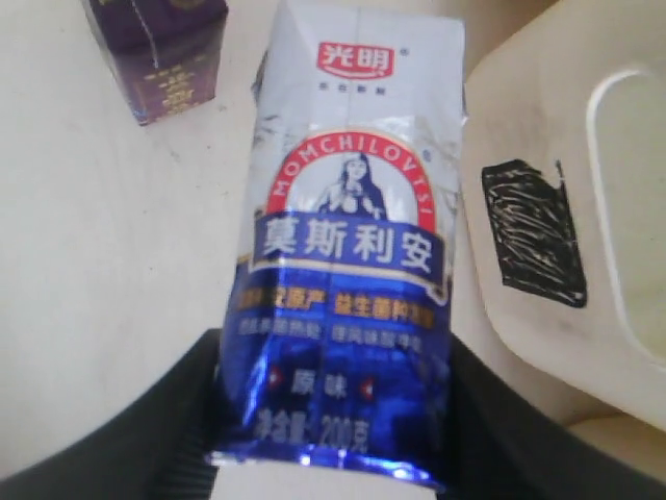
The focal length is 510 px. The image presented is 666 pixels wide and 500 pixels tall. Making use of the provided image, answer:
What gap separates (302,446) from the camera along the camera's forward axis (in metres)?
0.073

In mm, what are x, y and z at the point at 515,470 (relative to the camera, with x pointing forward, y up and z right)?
(66, -31, 24)

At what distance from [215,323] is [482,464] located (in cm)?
15.2

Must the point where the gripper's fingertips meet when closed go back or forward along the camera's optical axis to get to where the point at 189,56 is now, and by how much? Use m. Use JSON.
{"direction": "forward", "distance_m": 0.026}

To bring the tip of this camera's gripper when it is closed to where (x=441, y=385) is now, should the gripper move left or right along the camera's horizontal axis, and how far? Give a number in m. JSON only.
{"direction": "right", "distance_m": 0.020}

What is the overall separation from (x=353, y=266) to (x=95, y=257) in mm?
145

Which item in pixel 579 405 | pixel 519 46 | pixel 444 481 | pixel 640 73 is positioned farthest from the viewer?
pixel 579 405

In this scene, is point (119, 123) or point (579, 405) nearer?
point (119, 123)

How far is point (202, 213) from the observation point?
21.0 centimetres

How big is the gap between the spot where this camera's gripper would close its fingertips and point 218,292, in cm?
10.2

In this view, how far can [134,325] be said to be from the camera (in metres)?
0.202

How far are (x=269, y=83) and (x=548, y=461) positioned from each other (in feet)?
0.268

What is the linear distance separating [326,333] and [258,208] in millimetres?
27

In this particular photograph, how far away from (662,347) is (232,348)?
0.139m

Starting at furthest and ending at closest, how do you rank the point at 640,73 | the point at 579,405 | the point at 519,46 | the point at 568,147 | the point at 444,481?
the point at 579,405, the point at 519,46, the point at 568,147, the point at 640,73, the point at 444,481

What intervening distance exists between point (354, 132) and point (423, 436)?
5.4 centimetres

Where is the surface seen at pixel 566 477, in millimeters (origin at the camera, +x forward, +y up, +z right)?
(64, -31, 29)

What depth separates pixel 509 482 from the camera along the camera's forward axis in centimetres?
6.7

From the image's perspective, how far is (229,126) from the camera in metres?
0.213

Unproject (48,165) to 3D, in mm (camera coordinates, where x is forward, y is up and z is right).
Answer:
(195, 24, -107)

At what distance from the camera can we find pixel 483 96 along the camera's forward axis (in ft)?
0.665

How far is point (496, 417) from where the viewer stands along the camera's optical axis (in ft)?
0.253

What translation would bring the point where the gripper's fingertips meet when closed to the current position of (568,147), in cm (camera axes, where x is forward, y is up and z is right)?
(3.9, 5.7, 7.4)

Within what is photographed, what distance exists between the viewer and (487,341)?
243mm

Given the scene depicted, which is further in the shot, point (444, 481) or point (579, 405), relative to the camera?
point (579, 405)

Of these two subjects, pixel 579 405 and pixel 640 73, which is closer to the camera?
pixel 640 73

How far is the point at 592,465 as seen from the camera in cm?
6.7
